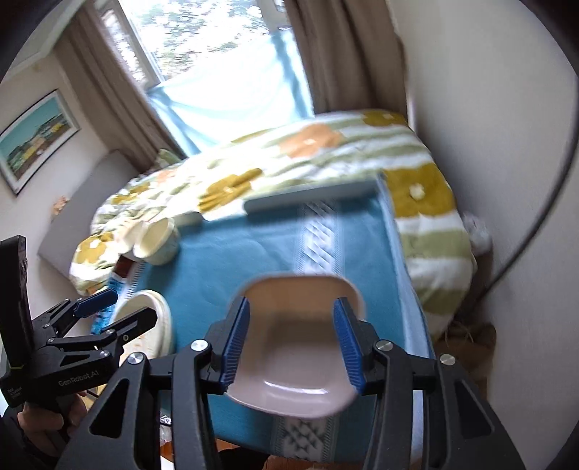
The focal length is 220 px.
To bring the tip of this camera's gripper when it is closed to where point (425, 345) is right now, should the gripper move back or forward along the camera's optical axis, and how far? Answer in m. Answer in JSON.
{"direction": "forward", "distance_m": 0.038}

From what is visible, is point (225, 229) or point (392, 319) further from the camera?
point (225, 229)

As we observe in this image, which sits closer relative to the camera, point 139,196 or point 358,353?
point 358,353

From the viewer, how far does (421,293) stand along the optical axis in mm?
426

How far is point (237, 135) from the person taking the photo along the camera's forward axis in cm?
142.1

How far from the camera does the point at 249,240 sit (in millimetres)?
385

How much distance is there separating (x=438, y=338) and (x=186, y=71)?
1.903 m

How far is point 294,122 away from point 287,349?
1.107 metres

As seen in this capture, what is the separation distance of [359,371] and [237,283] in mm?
291

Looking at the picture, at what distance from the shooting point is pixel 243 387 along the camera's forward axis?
19.0cm

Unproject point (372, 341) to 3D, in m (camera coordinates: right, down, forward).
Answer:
(0.033, 0.038, 0.079)

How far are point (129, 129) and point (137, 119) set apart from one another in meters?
0.119

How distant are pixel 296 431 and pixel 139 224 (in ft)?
1.878

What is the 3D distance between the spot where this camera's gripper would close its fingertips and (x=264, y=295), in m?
0.129

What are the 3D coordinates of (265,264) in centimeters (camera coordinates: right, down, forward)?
(-3.8, 2.7, 34.2)

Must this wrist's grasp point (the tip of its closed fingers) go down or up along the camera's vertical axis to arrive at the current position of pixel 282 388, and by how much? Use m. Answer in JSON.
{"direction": "down", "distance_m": 0.119}

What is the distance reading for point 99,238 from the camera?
0.911 meters

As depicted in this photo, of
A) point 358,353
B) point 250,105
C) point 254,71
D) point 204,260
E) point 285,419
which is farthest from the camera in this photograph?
point 250,105

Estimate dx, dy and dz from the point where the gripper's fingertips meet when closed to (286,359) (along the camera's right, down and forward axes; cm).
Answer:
(-0.6, 9.2, 10.2)

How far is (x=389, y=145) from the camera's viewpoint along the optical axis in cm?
71.4

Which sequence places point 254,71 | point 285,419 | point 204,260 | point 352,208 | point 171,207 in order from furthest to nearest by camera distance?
point 254,71
point 171,207
point 204,260
point 352,208
point 285,419

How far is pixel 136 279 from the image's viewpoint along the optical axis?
431mm

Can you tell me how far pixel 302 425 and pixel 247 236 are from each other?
312mm

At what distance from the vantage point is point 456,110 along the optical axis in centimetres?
48.2

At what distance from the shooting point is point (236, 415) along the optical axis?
0.207 m

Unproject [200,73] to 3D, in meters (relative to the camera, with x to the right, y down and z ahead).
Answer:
(-0.599, -1.150, 1.048)

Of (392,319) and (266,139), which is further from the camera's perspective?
(266,139)
